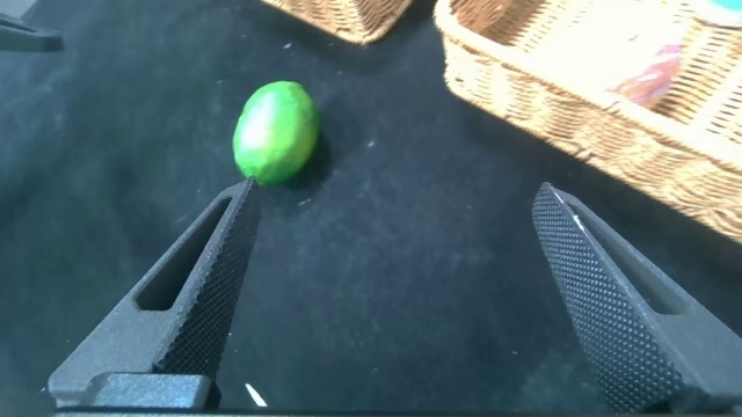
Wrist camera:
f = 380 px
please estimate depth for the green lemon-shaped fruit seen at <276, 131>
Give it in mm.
277 millimeters
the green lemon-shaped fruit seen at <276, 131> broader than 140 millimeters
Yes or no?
no
